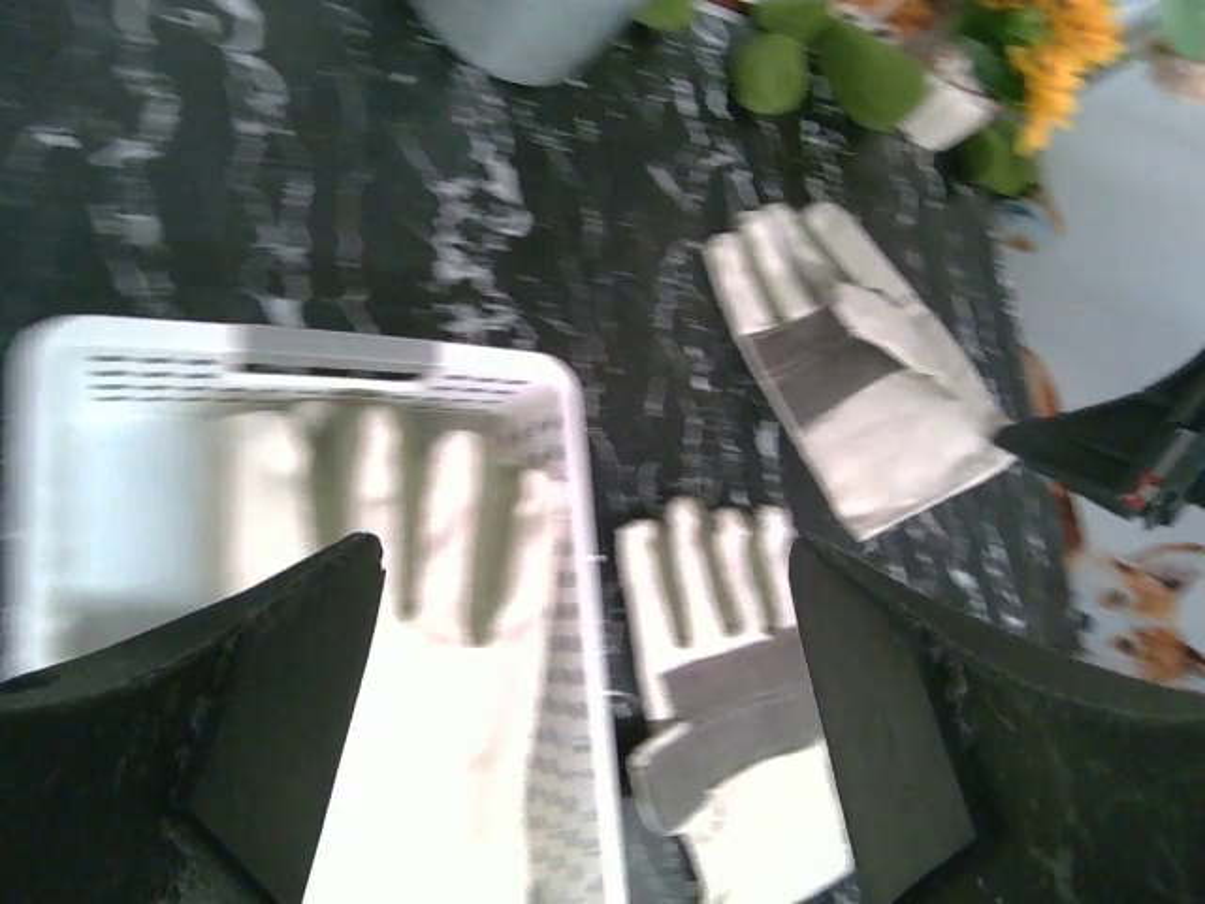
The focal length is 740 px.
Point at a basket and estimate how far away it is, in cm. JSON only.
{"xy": [110, 394], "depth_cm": 29.3}
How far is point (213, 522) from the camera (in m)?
0.306
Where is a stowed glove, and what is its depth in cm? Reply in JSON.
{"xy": [880, 403], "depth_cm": 50.1}
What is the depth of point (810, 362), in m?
0.524
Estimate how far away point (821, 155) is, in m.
0.622
